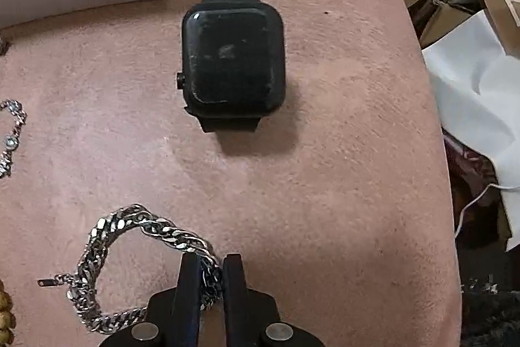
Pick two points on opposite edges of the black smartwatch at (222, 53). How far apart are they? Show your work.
Actual size: about 3.2 cm
Edge pixels: (182, 53), (284, 53)
Size in pixels = 284 - 182 = 102 px
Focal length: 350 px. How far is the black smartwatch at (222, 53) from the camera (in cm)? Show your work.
Distance from the camera = focal length * actual size / size in pixels = 350 * 3.2 / 102 = 11.0 cm
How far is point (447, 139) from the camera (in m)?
0.470
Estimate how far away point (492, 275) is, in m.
0.494
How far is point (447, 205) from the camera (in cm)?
13.4
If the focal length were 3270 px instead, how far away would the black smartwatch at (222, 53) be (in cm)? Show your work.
Distance from the camera = focal length * actual size / size in pixels = 3270 * 3.2 / 102 = 102.6 cm
